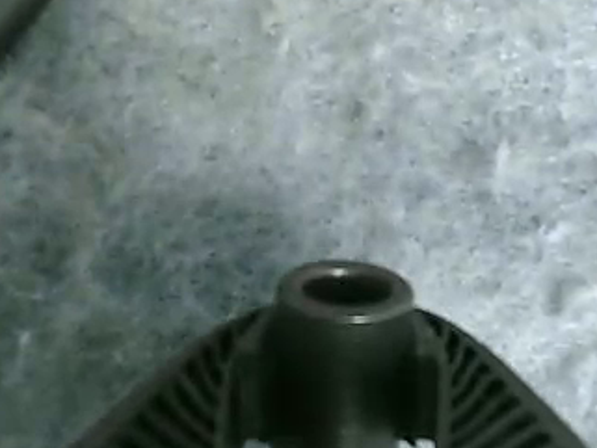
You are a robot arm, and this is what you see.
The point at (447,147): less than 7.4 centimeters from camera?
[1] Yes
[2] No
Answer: 2
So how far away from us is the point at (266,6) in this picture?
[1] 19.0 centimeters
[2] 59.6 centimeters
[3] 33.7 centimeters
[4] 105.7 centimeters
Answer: 1
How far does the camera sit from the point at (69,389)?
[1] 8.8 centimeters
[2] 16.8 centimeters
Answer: 2
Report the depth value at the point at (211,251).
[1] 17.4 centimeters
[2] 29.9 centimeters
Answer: 1
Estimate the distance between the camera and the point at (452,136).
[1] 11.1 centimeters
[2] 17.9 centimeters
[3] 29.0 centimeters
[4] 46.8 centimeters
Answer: 2
